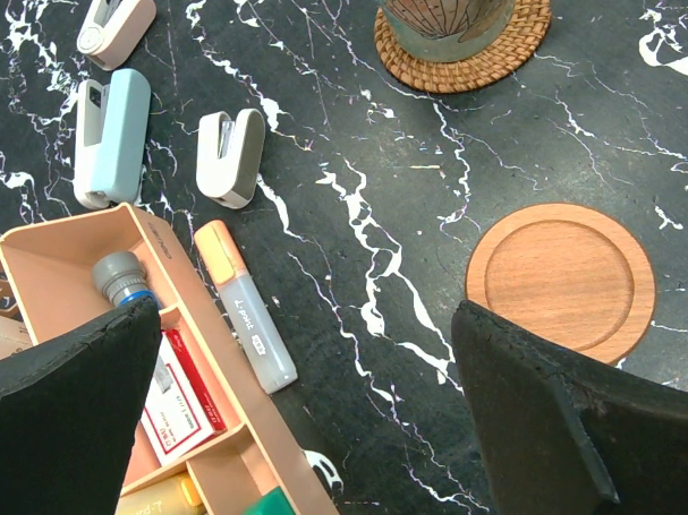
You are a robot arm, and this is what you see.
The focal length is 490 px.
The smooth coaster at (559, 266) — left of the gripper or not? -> no
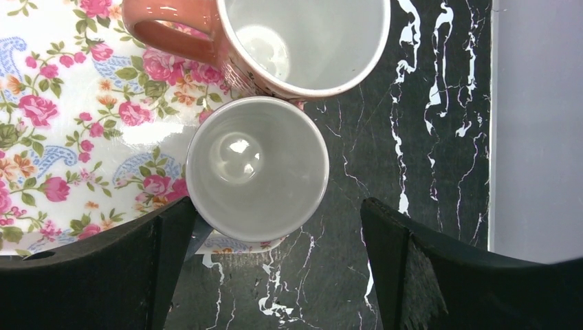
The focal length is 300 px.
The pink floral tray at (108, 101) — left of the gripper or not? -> yes
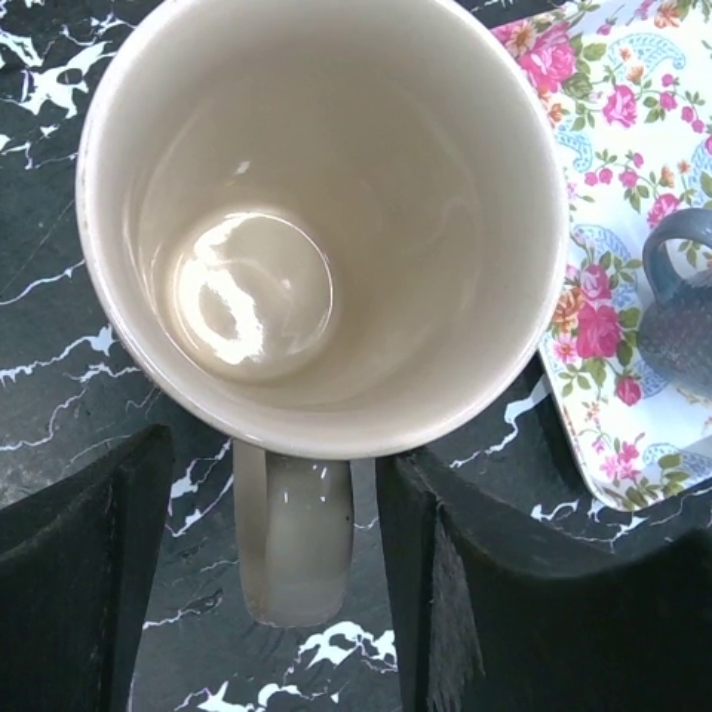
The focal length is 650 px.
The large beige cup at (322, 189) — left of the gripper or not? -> no
